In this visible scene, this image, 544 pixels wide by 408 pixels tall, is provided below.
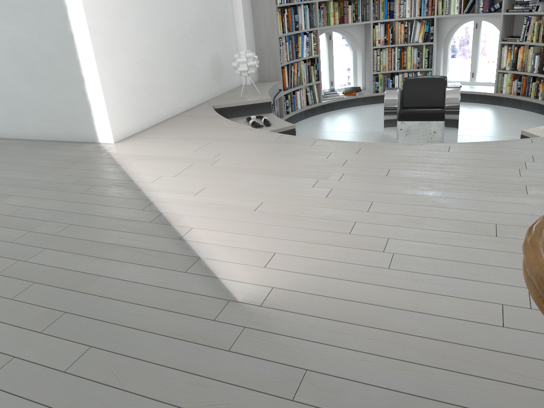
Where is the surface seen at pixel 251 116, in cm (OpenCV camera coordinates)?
(-24, -83, 531)

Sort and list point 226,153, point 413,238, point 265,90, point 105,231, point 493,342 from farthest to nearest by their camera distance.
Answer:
point 265,90 → point 226,153 → point 105,231 → point 413,238 → point 493,342

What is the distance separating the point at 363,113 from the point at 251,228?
16.7 feet

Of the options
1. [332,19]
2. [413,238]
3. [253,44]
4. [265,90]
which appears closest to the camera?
[413,238]

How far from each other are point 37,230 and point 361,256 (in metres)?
1.82

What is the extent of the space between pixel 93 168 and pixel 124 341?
221cm

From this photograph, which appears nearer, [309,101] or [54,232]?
[54,232]

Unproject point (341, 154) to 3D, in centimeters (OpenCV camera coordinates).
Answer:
(51, -25, 341)

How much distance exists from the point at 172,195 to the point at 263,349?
5.15 feet

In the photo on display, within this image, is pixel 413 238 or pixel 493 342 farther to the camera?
pixel 413 238

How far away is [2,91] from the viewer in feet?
14.9

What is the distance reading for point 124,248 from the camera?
239cm

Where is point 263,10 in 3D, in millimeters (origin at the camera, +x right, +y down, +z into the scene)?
(-115, -2359, 6190)

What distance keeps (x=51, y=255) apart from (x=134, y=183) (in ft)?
3.13

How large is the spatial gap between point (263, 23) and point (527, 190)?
4.54 metres

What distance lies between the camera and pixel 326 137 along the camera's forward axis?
6.20m

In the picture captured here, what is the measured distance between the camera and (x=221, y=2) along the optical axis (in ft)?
18.9

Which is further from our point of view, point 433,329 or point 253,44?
point 253,44

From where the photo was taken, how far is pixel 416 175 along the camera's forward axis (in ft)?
9.64

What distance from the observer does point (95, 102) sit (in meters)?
4.15

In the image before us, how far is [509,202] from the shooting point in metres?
2.48

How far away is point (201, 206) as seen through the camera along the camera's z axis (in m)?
2.78

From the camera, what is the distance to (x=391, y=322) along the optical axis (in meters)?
1.69
